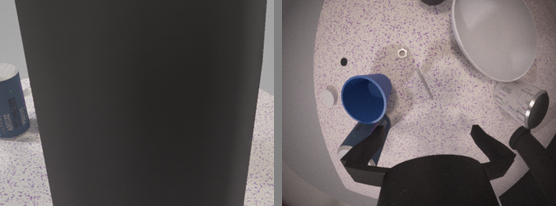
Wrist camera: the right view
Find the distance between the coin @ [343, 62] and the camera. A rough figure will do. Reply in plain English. The coin @ [343, 62] sits 0.20m from the camera.
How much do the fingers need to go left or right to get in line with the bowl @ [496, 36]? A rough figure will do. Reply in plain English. Compared with the fingertips, the bowl @ [496, 36] sits off to the side by 0.14m to the right.
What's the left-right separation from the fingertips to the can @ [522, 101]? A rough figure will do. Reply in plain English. The lateral move that lines the hand up with the can @ [522, 101] is 0.15m to the right.
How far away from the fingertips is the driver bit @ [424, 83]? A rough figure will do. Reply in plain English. Measured from the fingertips, the driver bit @ [424, 83] is 0.11m away.
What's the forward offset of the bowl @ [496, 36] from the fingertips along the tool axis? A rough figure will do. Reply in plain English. To be level with the bowl @ [496, 36], the gripper must still advance 0.11m.
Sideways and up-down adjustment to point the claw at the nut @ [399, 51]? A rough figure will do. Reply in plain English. The sideways and vertical offset from the gripper's axis to the nut @ [399, 51] is 0.05m to the left and 0.09m up.
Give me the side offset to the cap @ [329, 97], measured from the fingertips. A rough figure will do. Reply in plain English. The side offset from the fingertips to the cap @ [329, 97] works out to 0.21m to the left.
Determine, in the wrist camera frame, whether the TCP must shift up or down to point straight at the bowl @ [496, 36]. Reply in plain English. For the jaws to point directly at the bowl @ [496, 36], the camera frame direction is up.
